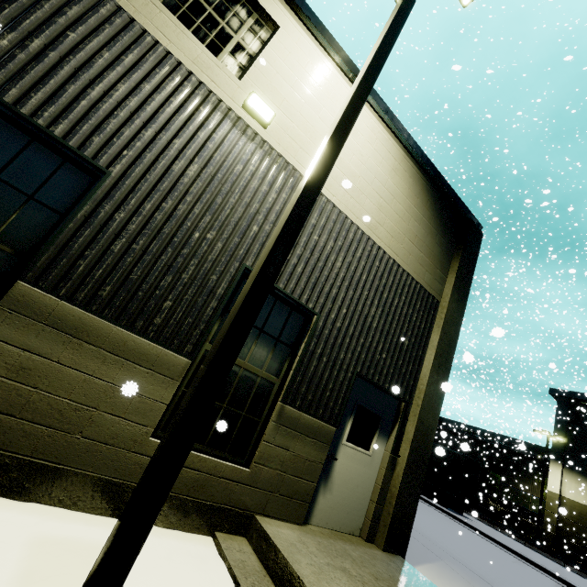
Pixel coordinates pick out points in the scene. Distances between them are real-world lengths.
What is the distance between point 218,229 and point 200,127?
58.0 inches

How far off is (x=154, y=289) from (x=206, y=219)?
1192mm

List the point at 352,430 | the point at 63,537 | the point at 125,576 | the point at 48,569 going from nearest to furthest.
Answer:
the point at 125,576 < the point at 48,569 < the point at 63,537 < the point at 352,430

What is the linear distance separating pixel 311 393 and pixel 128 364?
8.94 feet

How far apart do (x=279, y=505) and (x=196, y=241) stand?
4.03 meters

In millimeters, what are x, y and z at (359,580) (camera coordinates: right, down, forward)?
(823, 3597, 3684)

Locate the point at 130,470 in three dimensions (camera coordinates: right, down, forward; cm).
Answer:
(-189, 206, 341)

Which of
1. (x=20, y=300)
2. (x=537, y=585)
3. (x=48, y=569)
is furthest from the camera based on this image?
(x=537, y=585)

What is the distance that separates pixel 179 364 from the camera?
12.4 feet

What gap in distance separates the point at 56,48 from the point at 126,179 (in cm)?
155

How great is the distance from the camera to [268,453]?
4324mm

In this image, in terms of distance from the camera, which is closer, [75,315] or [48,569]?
[48,569]

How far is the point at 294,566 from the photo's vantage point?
3.30 meters

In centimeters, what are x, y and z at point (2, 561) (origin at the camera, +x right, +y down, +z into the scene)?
(-219, 202, 221)

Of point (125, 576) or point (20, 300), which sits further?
point (20, 300)

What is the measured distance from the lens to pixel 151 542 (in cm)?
319

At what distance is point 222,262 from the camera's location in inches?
164

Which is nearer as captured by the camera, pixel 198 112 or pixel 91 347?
pixel 91 347

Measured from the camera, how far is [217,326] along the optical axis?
13.9 feet

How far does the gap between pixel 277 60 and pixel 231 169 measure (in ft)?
7.39

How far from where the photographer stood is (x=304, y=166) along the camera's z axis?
200 inches

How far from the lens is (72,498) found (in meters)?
3.12

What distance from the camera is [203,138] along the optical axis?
13.7 feet
